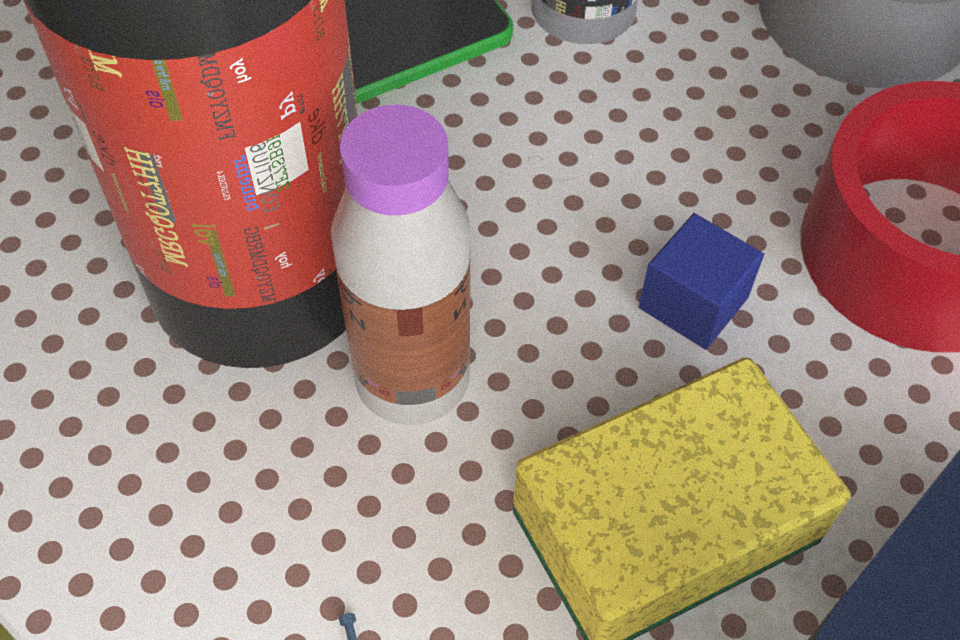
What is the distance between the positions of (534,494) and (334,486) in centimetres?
7.9

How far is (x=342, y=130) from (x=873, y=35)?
0.250 m

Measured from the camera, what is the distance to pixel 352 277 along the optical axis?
13.58 inches

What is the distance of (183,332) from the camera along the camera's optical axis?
415 mm

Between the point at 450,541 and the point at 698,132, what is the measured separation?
0.213 m

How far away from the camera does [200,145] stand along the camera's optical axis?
1.058 ft

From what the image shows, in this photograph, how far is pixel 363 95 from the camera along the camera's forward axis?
0.494 metres

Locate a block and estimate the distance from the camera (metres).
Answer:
(699, 280), 0.411 metres

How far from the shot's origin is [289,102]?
32.5 cm

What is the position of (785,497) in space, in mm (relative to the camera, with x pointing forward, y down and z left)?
(357, 55, -95)

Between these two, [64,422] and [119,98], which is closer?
[119,98]

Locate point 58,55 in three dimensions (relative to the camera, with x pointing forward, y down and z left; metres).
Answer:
(0.309, -0.071, 0.114)

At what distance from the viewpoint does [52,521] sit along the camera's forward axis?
15.39 inches

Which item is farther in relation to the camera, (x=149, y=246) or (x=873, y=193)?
(x=873, y=193)

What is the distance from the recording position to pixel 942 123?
0.449 metres

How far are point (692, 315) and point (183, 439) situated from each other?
0.189 meters

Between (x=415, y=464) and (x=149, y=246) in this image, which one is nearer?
(x=149, y=246)

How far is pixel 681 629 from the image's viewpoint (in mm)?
372
